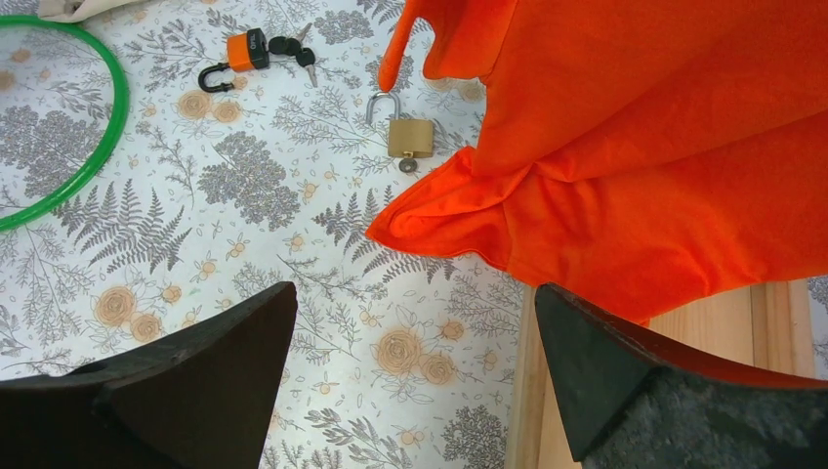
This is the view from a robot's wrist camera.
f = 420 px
[request] Along the approach direction, how far is the padlock at pixel (409, 131) past the fingertips?
A. 14.0 centimetres
B. 30.1 centimetres
C. 64.8 centimetres
[reply] B
[request] Quick one: lateral offset from the jaws to the padlock at pixel (409, 131) (centimeters)?
[reply] 0.9 centimetres left.
